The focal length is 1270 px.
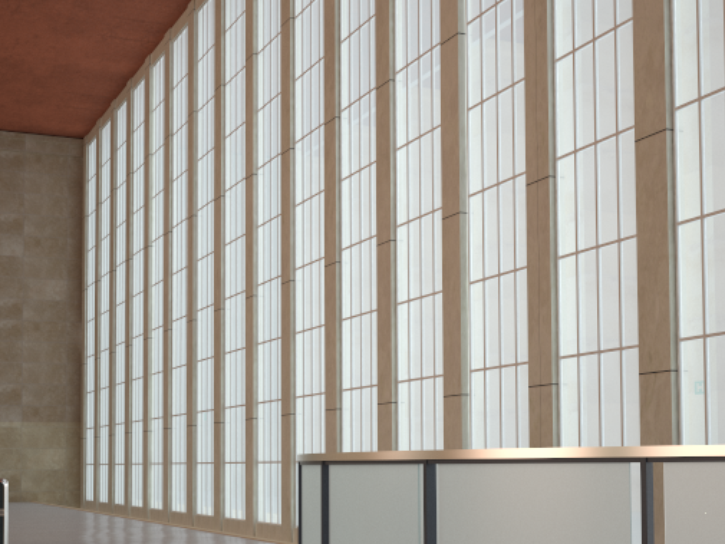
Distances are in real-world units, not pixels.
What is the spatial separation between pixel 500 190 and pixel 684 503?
1460 cm

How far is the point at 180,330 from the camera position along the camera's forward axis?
4470 cm

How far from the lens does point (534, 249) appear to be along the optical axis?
2170 cm

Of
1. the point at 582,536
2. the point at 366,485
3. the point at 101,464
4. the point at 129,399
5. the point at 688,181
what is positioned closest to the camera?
the point at 582,536

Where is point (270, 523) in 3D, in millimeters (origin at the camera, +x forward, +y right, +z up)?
(34515, -2517, -6865)

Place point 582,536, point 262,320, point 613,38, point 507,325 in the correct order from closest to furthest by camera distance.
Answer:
1. point 582,536
2. point 613,38
3. point 507,325
4. point 262,320

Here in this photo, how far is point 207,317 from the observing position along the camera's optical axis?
4142cm

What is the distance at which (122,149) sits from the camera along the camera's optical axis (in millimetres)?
54957

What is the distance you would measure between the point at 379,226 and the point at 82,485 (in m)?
36.3

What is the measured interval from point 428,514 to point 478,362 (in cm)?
1278

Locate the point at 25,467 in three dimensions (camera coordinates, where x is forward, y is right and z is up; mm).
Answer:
(59777, -15679, -9126)

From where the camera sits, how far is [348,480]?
12.6 m

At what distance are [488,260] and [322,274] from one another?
8.87 meters

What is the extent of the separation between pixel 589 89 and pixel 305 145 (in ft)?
45.1

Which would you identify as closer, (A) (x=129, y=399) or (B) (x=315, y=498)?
(B) (x=315, y=498)

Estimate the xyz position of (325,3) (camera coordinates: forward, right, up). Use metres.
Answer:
(32.11, -0.88, 6.56)

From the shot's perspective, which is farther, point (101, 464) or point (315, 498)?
point (101, 464)

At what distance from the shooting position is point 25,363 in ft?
198

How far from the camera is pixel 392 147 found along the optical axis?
27847mm

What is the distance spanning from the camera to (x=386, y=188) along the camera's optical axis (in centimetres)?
2788

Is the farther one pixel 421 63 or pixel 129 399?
pixel 129 399

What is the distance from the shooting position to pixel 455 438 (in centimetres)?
2408

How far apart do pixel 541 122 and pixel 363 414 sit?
378 inches
